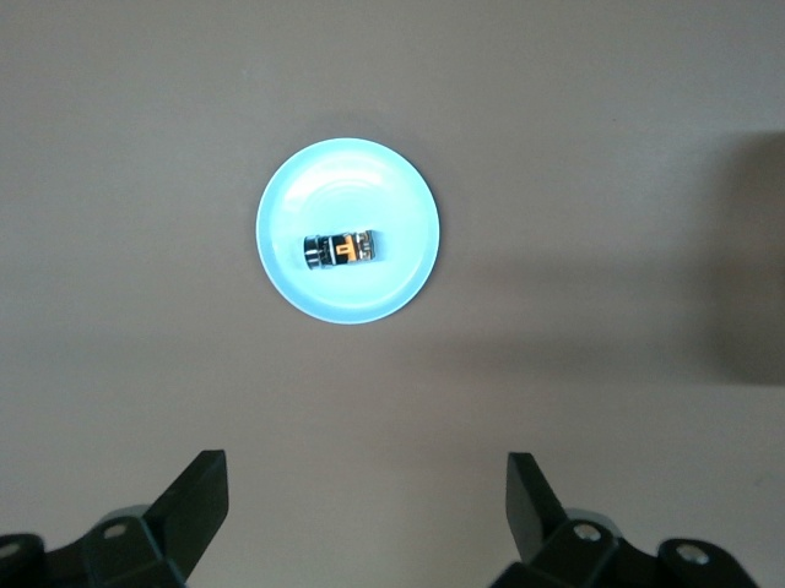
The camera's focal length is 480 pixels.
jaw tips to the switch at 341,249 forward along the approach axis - 309mm
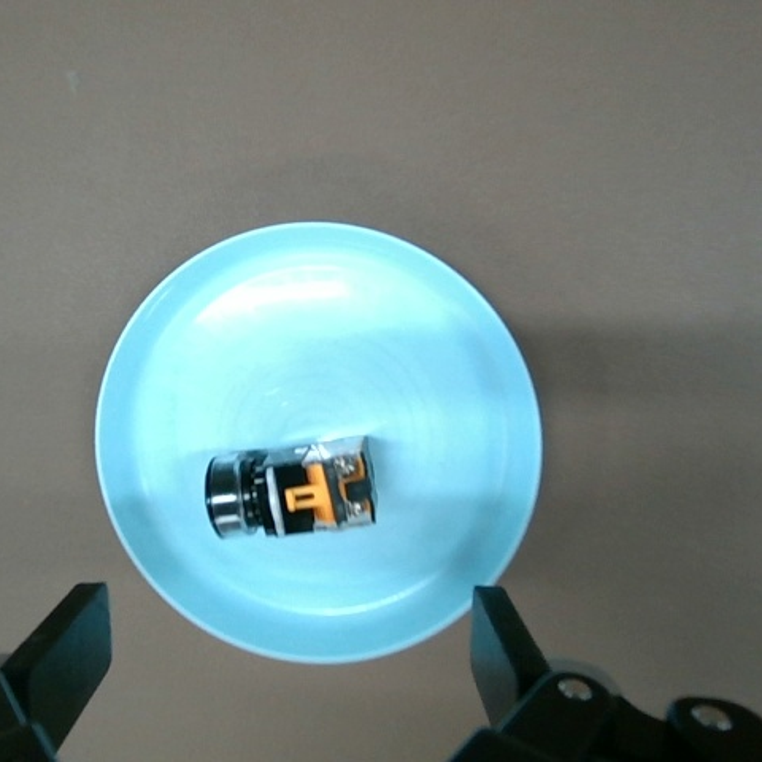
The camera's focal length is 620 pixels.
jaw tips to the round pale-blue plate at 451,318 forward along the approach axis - 94mm
